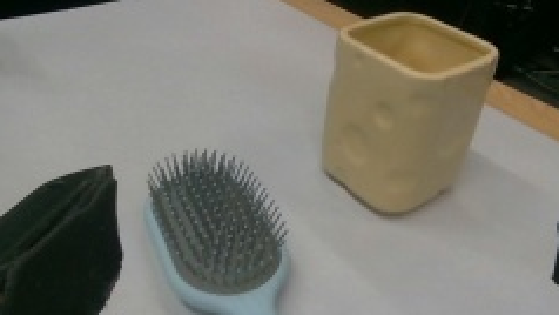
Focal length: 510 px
Relative to the camera, the cup sits at a depth of 30 centimetres.
The cup is roughly 10 centimetres across.
The distance from the camera to the hairbrush is 28 centimetres.
